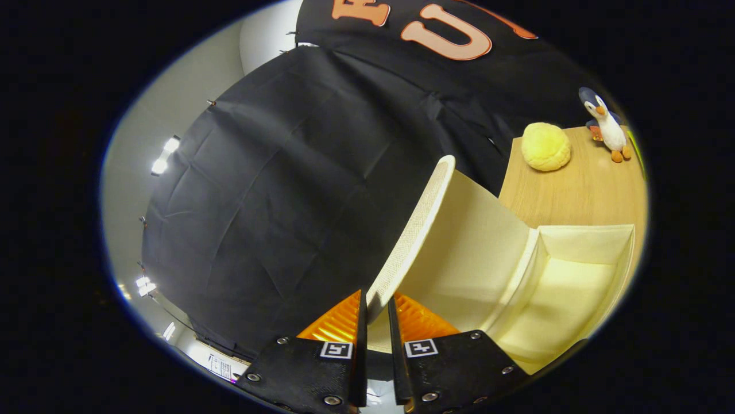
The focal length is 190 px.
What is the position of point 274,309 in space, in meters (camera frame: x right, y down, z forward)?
(-0.440, 0.480, 0.646)

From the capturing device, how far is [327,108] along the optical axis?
691mm

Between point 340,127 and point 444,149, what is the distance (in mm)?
511

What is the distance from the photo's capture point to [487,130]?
757mm

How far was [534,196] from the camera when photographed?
38.9 cm

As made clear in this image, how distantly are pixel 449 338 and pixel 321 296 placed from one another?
0.766 meters

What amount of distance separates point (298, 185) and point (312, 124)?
1.006ft

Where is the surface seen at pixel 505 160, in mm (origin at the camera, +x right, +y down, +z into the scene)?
(743, -354, 840)

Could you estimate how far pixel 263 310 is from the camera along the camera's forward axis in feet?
2.071

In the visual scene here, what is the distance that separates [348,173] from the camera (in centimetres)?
72.6

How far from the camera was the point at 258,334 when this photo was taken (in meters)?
0.616

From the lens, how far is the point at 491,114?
0.683 metres

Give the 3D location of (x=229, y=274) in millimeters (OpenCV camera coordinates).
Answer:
(-613, 291, 586)

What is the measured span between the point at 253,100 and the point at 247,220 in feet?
2.119

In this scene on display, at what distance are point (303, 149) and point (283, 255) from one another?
482mm

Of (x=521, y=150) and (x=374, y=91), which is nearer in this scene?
(x=521, y=150)

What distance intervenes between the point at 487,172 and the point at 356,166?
693 millimetres

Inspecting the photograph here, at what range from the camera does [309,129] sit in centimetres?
67.6

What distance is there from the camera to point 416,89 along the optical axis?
720 millimetres

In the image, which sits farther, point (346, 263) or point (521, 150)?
point (346, 263)

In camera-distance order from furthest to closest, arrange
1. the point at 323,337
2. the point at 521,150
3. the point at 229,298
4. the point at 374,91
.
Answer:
the point at 374,91 > the point at 229,298 > the point at 521,150 > the point at 323,337

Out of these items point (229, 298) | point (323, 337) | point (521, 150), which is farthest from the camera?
point (229, 298)
